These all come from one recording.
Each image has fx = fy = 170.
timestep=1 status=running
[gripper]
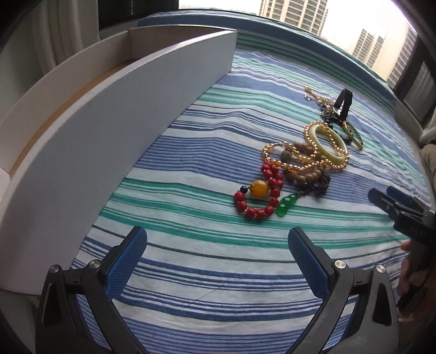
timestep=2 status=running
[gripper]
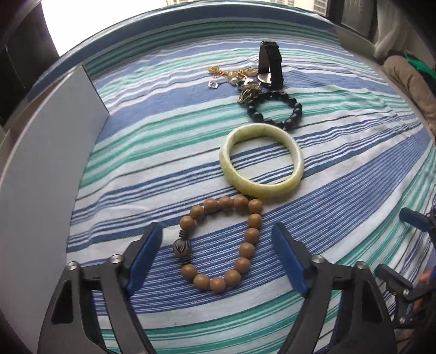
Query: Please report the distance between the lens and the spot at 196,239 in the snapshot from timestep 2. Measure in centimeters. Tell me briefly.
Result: Estimated at 12.2 cm.
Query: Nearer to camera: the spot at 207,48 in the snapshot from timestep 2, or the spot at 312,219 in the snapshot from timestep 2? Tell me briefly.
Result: The spot at 312,219 in the snapshot from timestep 2 is closer.
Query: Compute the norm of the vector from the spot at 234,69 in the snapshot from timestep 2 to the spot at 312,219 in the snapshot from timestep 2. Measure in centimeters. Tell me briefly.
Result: 25.8 cm
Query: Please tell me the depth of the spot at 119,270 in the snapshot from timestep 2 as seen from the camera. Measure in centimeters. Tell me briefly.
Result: 6.1 cm from the camera.
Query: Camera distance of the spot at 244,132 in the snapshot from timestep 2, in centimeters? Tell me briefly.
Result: About 15.8 cm from the camera.
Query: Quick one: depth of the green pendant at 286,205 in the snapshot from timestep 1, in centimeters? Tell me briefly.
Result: Around 16.6 cm.
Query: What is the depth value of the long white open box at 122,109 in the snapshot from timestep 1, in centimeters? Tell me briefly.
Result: 11.8 cm from the camera.
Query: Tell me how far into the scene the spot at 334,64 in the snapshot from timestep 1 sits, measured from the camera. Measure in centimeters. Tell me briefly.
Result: Its depth is about 41.8 cm.
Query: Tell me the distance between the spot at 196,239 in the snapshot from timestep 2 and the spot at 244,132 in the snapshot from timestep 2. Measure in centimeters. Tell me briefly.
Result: Roughly 10.6 cm in a straight line.
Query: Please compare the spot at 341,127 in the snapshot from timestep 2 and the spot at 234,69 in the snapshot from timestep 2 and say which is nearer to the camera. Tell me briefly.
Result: The spot at 341,127 in the snapshot from timestep 2 is in front.
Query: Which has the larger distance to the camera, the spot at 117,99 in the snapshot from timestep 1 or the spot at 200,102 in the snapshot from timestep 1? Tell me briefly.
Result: The spot at 200,102 in the snapshot from timestep 1 lies farther out.
